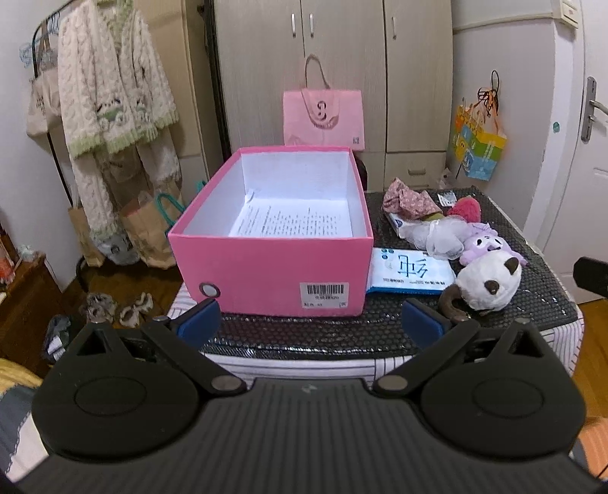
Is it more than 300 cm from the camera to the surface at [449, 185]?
nope
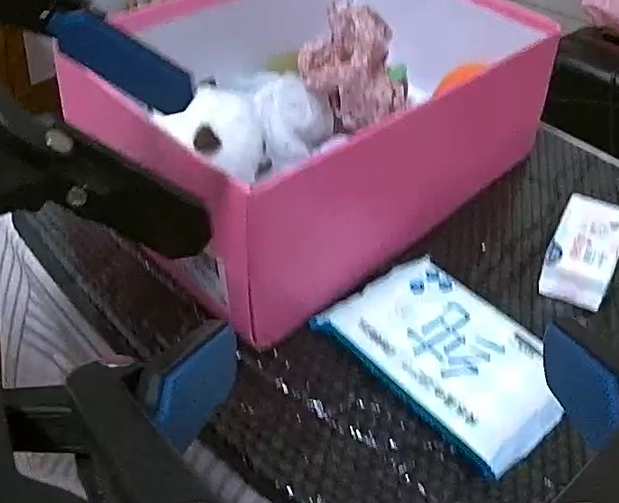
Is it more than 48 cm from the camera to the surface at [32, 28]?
nope
